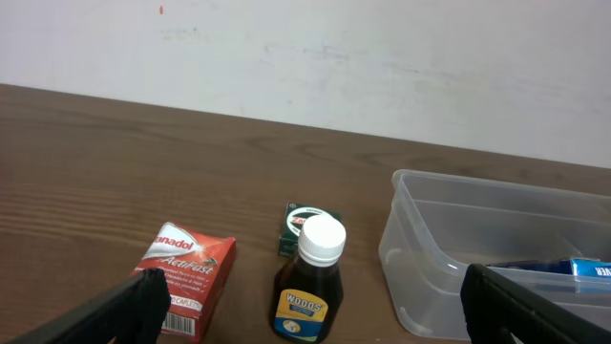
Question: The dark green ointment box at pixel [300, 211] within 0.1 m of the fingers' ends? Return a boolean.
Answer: false

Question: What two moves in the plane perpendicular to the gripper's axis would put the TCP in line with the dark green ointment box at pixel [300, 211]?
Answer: left: 0.009 m, down: 0.118 m

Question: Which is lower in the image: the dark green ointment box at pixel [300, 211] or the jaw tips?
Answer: the jaw tips

